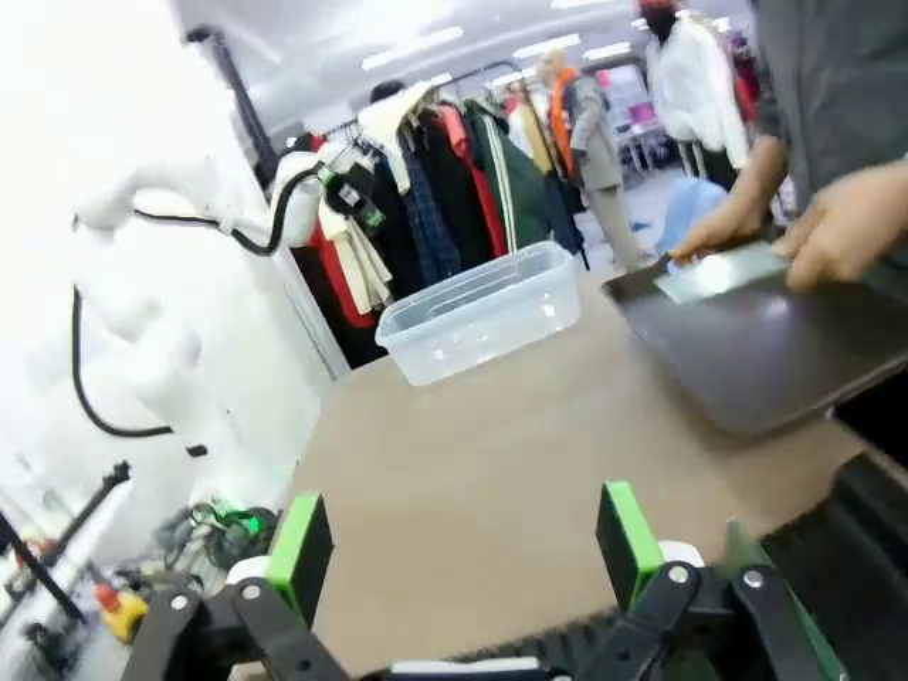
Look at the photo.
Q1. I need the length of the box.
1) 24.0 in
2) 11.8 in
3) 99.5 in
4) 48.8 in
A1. 2

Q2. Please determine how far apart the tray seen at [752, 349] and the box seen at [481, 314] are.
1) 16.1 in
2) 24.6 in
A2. 1

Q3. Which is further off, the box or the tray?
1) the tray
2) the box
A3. 2

